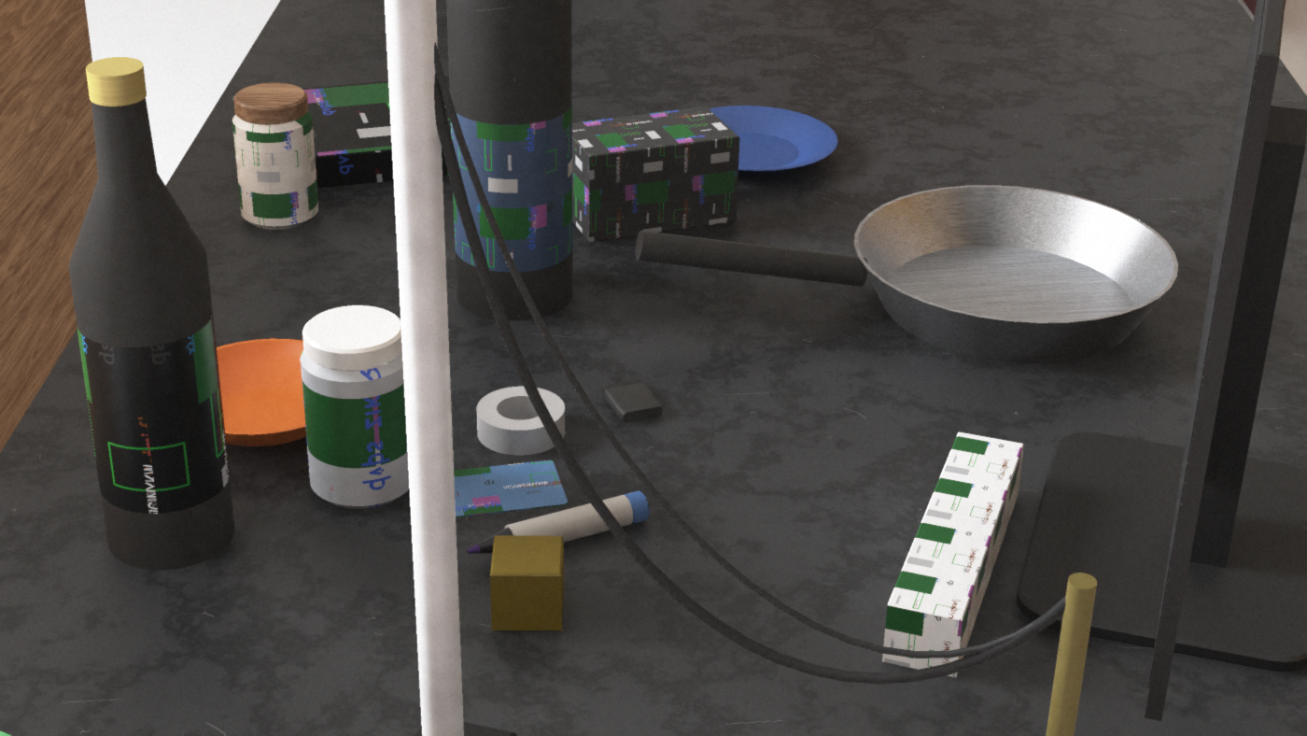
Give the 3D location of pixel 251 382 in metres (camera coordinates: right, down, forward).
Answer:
(-0.277, 0.010, 1.356)

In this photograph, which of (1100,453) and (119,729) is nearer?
(119,729)

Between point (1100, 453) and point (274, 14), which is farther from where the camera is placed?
point (274, 14)

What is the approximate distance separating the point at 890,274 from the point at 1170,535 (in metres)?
0.391

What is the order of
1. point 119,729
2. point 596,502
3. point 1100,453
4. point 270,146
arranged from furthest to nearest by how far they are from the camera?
point 270,146 → point 1100,453 → point 119,729 → point 596,502

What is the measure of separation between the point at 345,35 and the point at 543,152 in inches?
26.38

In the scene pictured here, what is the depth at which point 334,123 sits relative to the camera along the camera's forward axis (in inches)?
67.59

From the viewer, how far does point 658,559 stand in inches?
46.80

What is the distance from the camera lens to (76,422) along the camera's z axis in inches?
51.92

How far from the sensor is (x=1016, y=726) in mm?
1055

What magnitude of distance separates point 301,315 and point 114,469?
33.7 cm

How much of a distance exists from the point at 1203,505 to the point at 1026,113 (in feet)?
2.483

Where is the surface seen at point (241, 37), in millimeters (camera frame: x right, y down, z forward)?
(-802, -642, 3832)

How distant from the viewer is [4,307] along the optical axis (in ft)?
7.242

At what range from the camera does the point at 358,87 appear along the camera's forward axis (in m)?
1.795

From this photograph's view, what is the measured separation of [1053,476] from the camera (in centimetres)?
126.0

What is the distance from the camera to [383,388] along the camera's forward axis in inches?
46.87

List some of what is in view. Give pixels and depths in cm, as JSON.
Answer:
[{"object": "cube", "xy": [527, 583], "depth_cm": 110.6}]
